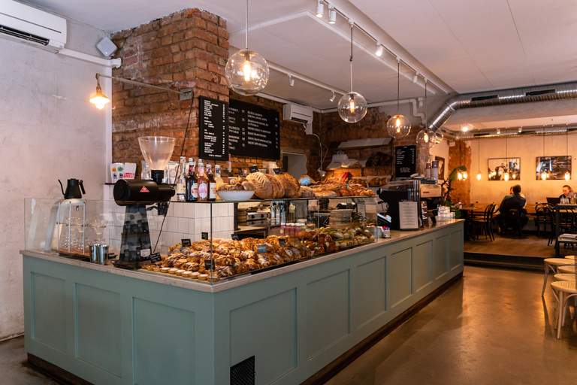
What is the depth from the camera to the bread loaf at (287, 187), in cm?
301.8
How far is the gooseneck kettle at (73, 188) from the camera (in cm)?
327.0
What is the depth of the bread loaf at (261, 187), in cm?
276.6
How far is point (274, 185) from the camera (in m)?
2.867
